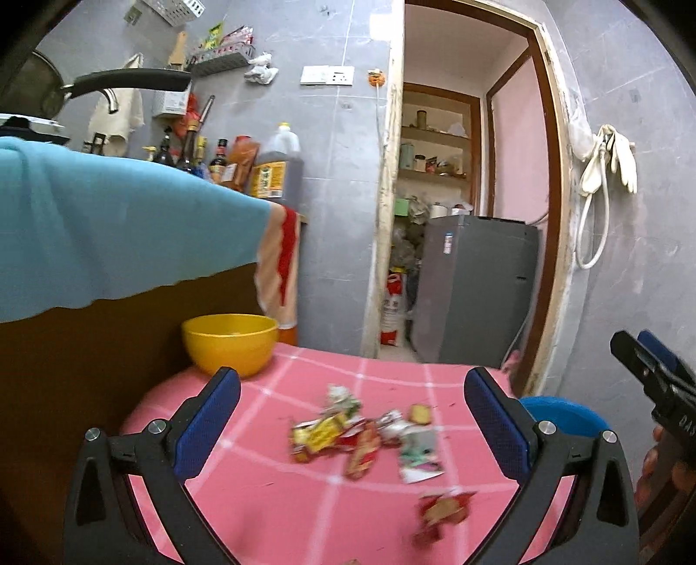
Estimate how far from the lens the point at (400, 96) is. It's about 0.683 m away.
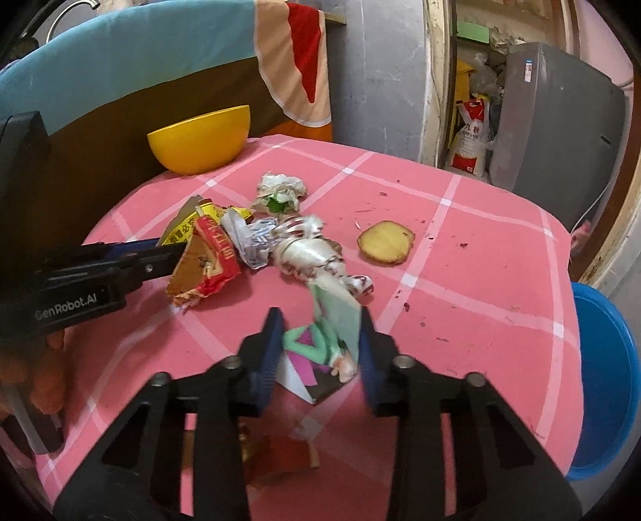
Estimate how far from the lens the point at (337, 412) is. It's about 0.087 m away.
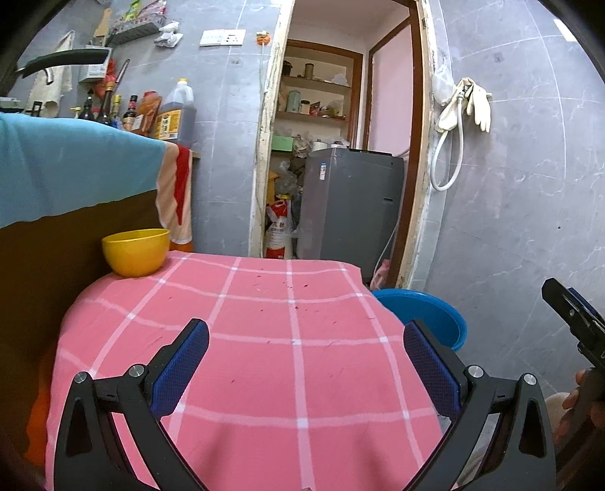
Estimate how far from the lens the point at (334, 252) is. It's about 1.324 m away.
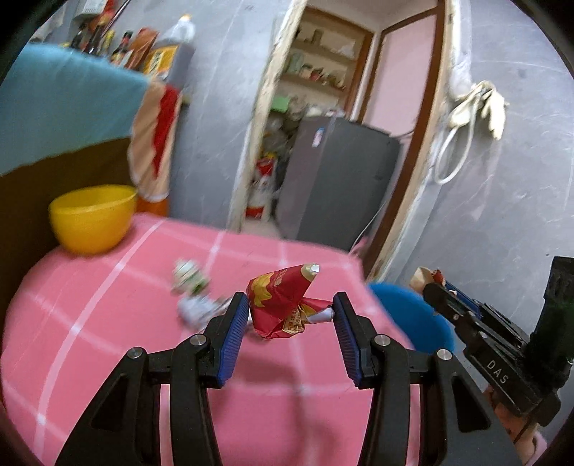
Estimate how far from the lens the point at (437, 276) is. It's about 0.144 m away.
